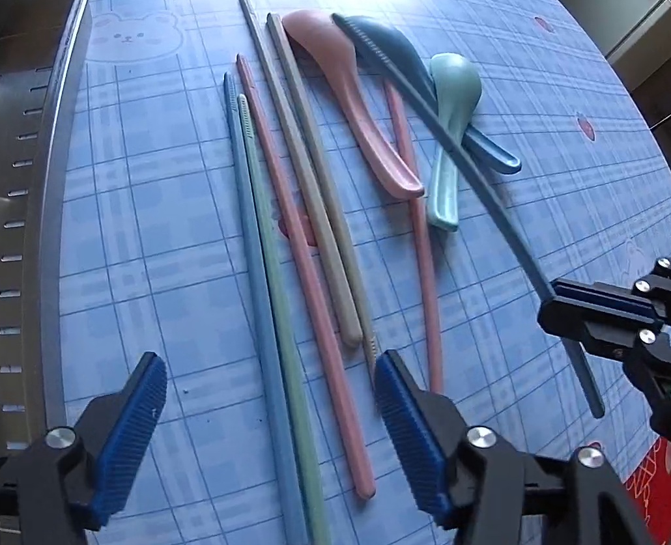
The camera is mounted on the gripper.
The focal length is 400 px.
Please tell me the depth of point column 528, row 209 as seen from the camera.
0.232m.
If you measured from the camera, would point column 262, row 32 or point column 586, row 153 be closer?
Point column 262, row 32.
what depth is point column 221, row 301 at
0.156m.
Quick one: depth of point column 281, row 398?
0.149m.
how far away is point column 528, row 209 from point column 262, row 32
0.194m.
How far is point column 271, row 221 from where the picture was taken?
0.171m.
Are the camera and point column 196, row 238 more than 0.3m apart? Write 1 for yes and 0 for no.
0
Calculate the distance from point column 196, row 238 to point column 281, row 398.
0.074m.
